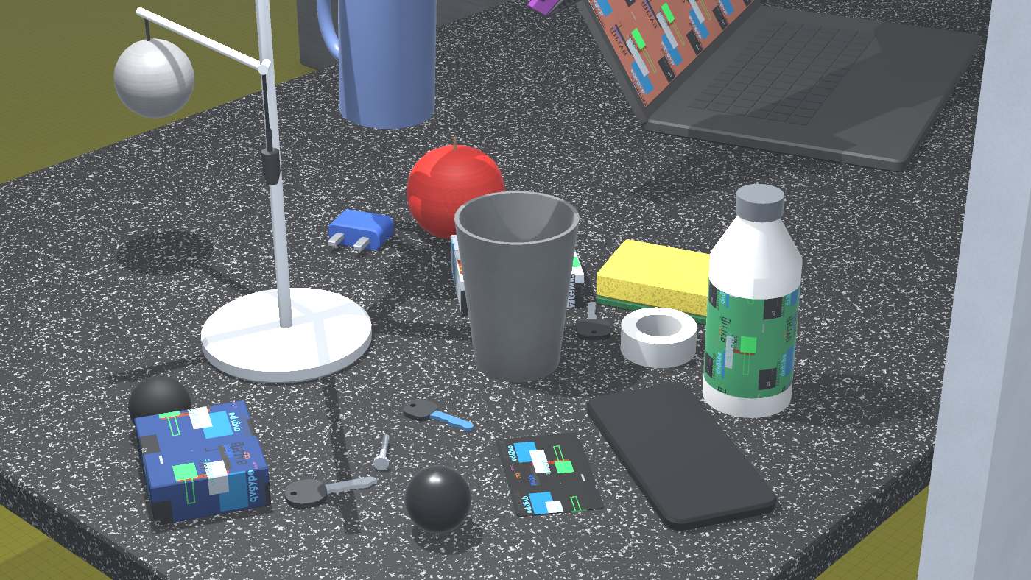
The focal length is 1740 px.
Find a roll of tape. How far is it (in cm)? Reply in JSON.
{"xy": [658, 337], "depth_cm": 120.1}
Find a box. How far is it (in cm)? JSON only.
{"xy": [202, 462], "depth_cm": 104.9}
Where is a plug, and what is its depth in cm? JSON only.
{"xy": [270, 161], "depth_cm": 100.9}
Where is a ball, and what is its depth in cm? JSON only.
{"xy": [154, 78], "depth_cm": 122.3}
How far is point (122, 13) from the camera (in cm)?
386.0
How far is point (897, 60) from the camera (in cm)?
170.0
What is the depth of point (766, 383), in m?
1.13
